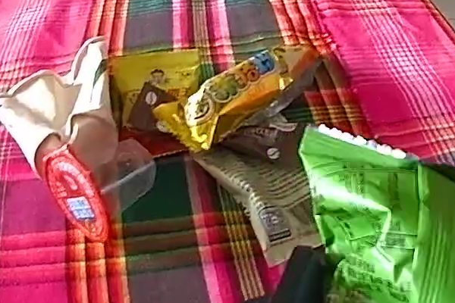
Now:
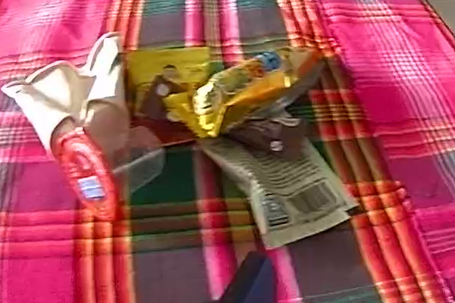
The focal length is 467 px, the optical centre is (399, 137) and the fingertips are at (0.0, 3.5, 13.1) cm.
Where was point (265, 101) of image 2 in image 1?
[259, 106]
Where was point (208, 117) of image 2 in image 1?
[200, 128]
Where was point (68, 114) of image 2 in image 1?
[53, 130]
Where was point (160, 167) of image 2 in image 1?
[152, 180]
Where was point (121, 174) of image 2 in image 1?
[110, 192]
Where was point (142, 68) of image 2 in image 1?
[129, 74]
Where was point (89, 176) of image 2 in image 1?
[77, 196]
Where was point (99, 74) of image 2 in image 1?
[84, 84]
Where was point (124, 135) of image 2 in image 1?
[112, 149]
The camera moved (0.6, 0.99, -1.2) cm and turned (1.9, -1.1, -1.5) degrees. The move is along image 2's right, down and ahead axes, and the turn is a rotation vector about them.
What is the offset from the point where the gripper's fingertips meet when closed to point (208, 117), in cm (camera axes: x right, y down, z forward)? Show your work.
In image 1: (200, 128)
Lens distortion: too large to triangulate
Depth by eye ~ 20.8 cm
Right of the camera ~ -9.0 cm
Down from the camera ~ -1.0 cm
Offset = (right, down, depth) - fingertips = (-9.0, -1.0, 20.8) - (0.0, 3.5, 13.1) = (-9.0, -4.5, 7.7) cm
Is that point where the fingertips would close? no
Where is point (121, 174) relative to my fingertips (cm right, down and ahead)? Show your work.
In image 1: (110, 192)
Lens distortion: noticeable, but triangulation still works here
Without the rotation = (110, 192) rotated by (-1.9, 1.1, 1.5) degrees = (120, 200)
Shift in y = 200 - 174 = 26 px
Pixels from centre = 200 - 137 = 63 px
Depth = (focal length * move down - pixels from centre * move ahead) / shift = (467 * 0.99 - 63 * (-1.2)) / 26 = (462.33 - (-75.6)) / 26 = 537.93 / 26 = 20.7 cm
Right of the camera ~ -14.1 cm
Down from the camera ~ 1.9 cm
Offset = (right, down, depth) - fingertips = (-14.1, 1.9, 20.7) - (0.0, 3.5, 13.1) = (-14.1, -1.6, 7.6) cm
Is that point where the fingertips would close? no
